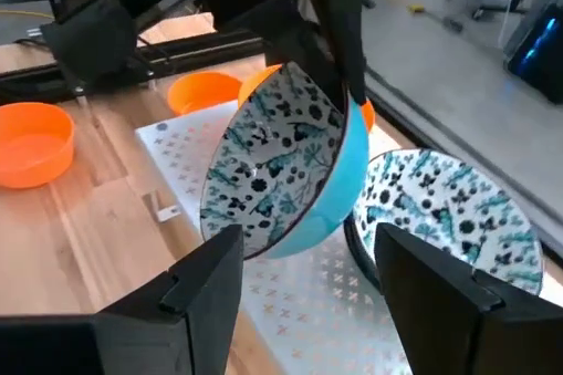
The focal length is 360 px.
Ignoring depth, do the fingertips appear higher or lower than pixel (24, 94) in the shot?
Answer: The fingertips are lower in the shot.
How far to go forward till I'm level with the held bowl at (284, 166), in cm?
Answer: 12.5 cm ahead.
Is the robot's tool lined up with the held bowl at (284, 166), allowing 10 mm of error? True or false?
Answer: False
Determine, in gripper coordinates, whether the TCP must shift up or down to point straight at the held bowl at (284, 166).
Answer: Go down.
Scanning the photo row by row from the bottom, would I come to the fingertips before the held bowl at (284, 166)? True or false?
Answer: True.
